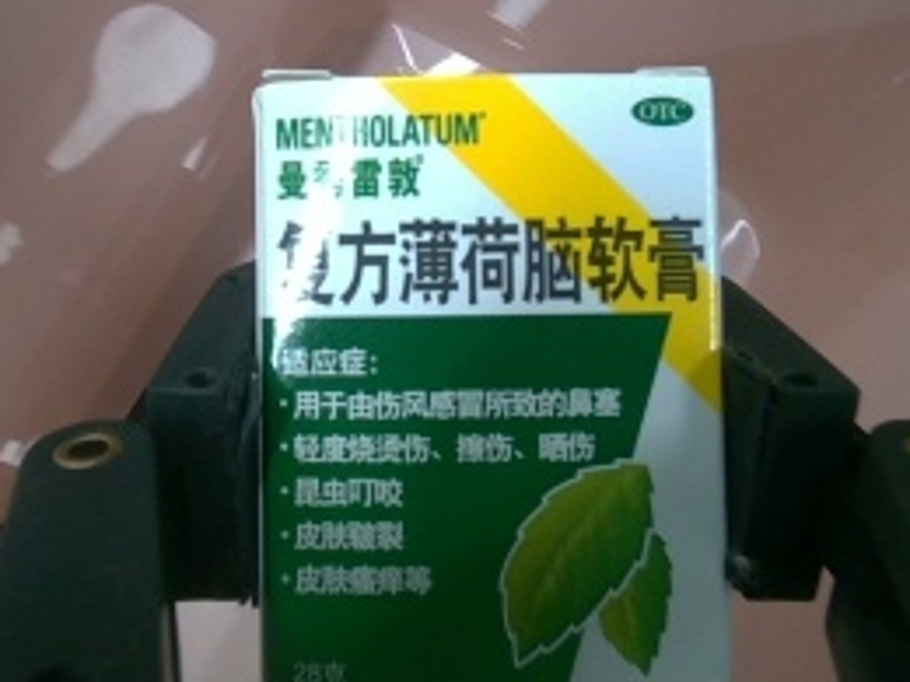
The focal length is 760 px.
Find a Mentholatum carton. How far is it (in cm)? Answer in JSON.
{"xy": [491, 379], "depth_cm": 8.1}
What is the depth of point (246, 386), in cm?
8.0
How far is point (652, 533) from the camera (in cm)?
7.9
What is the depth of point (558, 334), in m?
0.08
